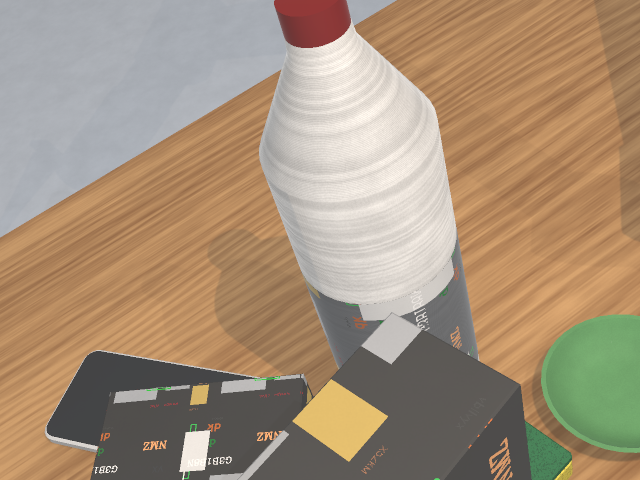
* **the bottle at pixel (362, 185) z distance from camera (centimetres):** 39.9
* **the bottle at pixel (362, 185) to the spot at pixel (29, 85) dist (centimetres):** 229.6
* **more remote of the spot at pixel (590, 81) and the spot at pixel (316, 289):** spot at pixel (590, 81)
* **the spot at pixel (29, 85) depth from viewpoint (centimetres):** 250.0
